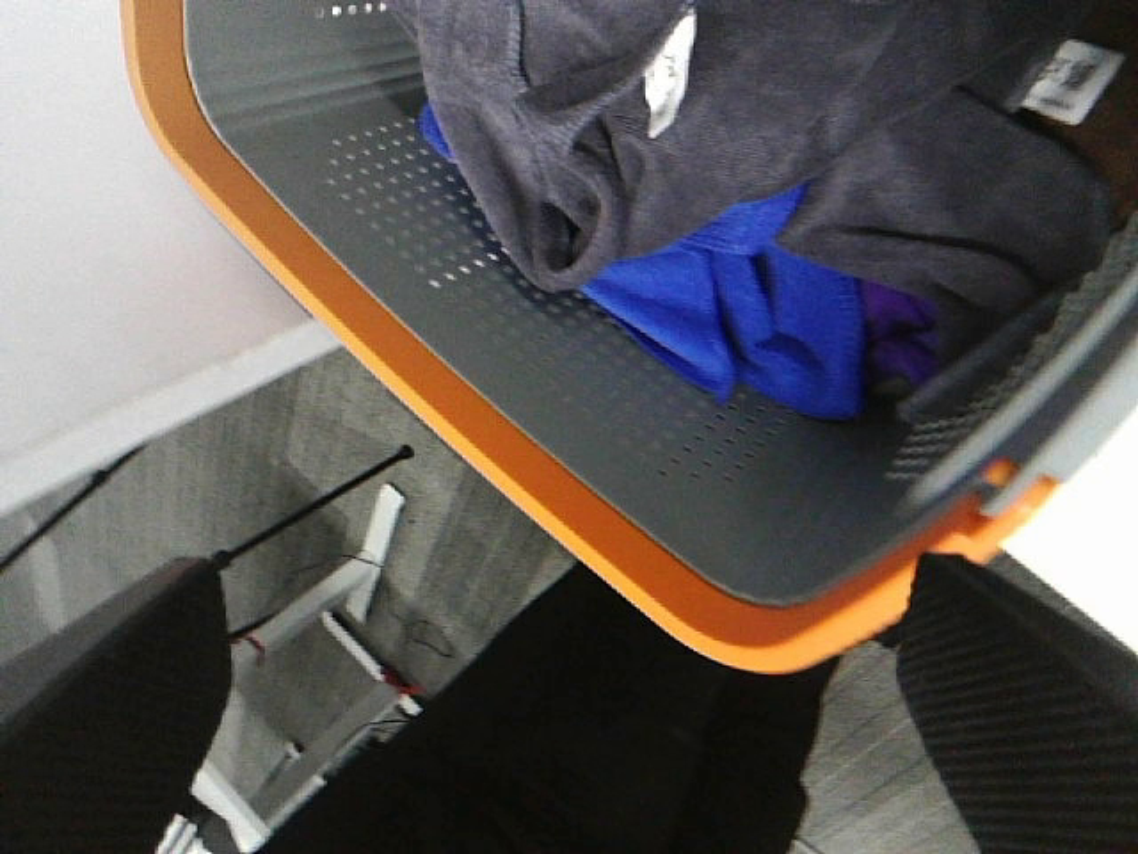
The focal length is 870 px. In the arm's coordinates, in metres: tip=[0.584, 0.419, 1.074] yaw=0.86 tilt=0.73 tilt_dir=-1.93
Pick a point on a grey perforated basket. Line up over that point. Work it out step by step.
Grey perforated basket: pixel (534, 483)
Where the gripper would land: (1102, 128)
Gap right in the picture ≈ -0.122 m
Gap up in the picture ≈ -0.127 m
Picture right, in the arm's axes = (cos(yaw), sin(yaw)) = (cos(0.86), sin(0.86)) = (0.652, 0.758)
Picture up, in the arm's axes = (-sin(yaw), cos(yaw)) = (-0.758, 0.652)
Move = gap right × picture right + gap up × picture up = -0.122 × (0.652, 0.758) + (-0.127) × (-0.758, 0.652) = (0.017, -0.175) m
Goal = tip + move = (0.584, 0.419) + (0.017, -0.175) = (0.601, 0.244) m
Distance to move = √(0.017² + (-0.175)²) = 0.176 m
Lined up before the move (within 0.02 m)? 0.176 ≥ 0.02, so no
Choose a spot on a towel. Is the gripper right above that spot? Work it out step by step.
Towel: pixel (783, 105)
Where the gripper would land: (1102, 128)
Gap right in the picture ≈ -0.089 m
Gap up in the picture ≈ 0.005 m
Picture right, in the arm's axes = (cos(yaw), sin(yaw)) = (cos(0.86), sin(0.86)) = (0.652, 0.758)
Picture up, in the arm's axes = (-sin(yaw), cos(yaw)) = (-0.758, 0.652)
Move = gap right × picture right + gap up × picture up = -0.089 × (0.652, 0.758) + 0.005 × (-0.758, 0.652) = (-0.062, -0.064) m
Goal = tip + move = (0.584, 0.419) + (-0.062, -0.064) = (0.522, 0.355) m
Distance to move = √((-0.062)² + (-0.064)²) = 0.089 m
Lined up (within 0.02 m)? 0.089 ≥ 0.02, so no
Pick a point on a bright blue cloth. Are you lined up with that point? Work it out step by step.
Bright blue cloth: pixel (747, 303)
Where the gripper would land: (1102, 128)
Gap right in the picture ≈ -0.108 m
Gap up in the picture ≈ -0.095 m
Picture right, in the arm's axes = (cos(yaw), sin(yaw)) = (cos(0.86), sin(0.86)) = (0.652, 0.758)
Picture up, in the arm's axes = (-sin(yaw), cos(yaw)) = (-0.758, 0.652)
Move = gap right × picture right + gap up × picture up = -0.108 × (0.652, 0.758) + (-0.095) × (-0.758, 0.652) = (0.002, -0.144) m
Goal = tip + move = (0.584, 0.419) + (0.002, -0.144) = (0.586, 0.275) m
Distance to move = √(0.002² + (-0.144)²) = 0.144 m
Lined up (within 0.02 m)? 0.144 ≥ 0.02, so no
